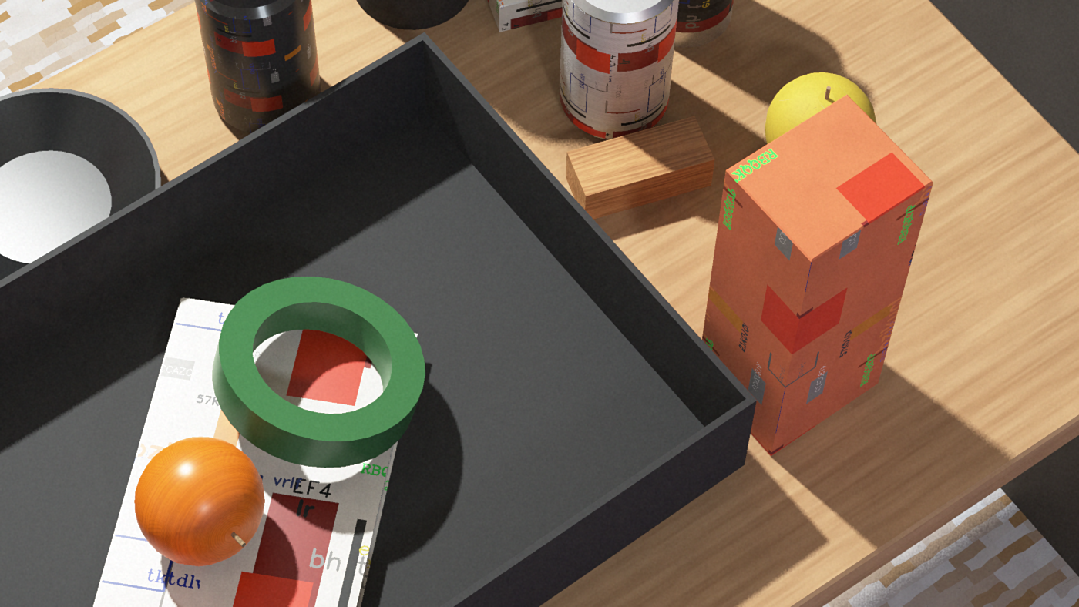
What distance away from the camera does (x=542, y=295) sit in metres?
1.392

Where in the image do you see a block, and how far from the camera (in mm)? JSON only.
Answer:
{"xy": [640, 168], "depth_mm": 1408}

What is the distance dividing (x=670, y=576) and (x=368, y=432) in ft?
0.595

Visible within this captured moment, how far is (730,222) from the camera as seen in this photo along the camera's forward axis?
122.2 cm

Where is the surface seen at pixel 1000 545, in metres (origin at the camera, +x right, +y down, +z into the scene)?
(0.400, 0.211, 2.110)

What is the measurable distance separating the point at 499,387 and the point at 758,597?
188mm

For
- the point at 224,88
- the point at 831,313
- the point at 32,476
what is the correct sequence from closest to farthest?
the point at 831,313
the point at 32,476
the point at 224,88

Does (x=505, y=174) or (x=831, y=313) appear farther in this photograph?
(x=505, y=174)

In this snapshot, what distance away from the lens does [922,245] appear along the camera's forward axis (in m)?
1.417

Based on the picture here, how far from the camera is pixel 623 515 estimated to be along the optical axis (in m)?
1.277

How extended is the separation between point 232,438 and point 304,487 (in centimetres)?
5.0

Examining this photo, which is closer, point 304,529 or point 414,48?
point 304,529

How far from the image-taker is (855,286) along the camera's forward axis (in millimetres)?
1231

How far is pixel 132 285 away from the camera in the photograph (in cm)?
138.9

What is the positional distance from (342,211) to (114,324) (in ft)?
0.486

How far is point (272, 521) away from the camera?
129.8 centimetres

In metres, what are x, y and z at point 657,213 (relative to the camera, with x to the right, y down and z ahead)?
(0.069, -0.053, 1.425)

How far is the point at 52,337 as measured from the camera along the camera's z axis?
4.508ft
